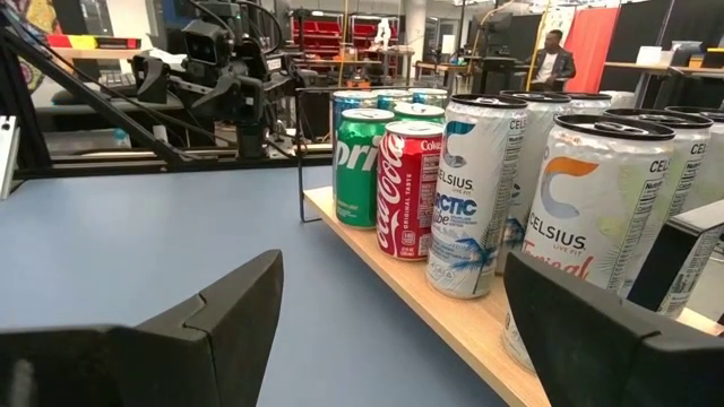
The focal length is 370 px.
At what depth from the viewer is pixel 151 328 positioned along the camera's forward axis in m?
0.06

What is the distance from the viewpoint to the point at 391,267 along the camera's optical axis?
0.35 meters

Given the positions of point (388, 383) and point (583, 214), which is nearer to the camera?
point (583, 214)

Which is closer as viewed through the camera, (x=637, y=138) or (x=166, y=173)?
(x=637, y=138)

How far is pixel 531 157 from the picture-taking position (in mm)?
289

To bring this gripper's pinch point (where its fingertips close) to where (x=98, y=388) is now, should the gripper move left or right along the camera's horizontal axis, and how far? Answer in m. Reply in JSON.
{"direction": "left", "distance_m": 0.039}

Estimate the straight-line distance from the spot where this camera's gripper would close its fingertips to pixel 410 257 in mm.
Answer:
252

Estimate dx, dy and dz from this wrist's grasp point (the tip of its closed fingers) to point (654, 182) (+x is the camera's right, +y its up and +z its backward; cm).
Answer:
(13.7, 3.0, -7.5)

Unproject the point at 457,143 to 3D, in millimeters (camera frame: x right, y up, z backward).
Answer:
(66, 44, -257)

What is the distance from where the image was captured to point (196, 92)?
0.53 m

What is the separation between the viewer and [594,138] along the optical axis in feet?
0.61

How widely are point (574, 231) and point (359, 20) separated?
519.2cm

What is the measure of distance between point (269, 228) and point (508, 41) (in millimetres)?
4745

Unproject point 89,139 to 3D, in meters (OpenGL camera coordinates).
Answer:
(-0.674, 0.162, -0.896)

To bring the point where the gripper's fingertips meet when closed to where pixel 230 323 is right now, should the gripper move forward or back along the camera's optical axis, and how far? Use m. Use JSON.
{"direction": "back", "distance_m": 0.040}

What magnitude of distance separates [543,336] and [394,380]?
0.22 meters

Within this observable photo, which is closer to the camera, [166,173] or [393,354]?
[393,354]

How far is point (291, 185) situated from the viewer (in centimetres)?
69.2

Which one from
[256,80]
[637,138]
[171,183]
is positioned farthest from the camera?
[171,183]

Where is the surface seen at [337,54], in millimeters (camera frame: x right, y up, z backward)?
(-346, 2023, -4924)

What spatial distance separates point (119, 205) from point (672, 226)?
0.69 metres

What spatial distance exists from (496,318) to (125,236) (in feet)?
1.55

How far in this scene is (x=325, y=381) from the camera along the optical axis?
0.27 metres

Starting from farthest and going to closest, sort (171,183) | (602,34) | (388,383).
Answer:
1. (602,34)
2. (171,183)
3. (388,383)

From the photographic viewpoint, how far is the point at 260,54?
0.63m

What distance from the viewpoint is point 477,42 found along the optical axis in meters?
4.47

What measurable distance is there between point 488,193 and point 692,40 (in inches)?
199.50
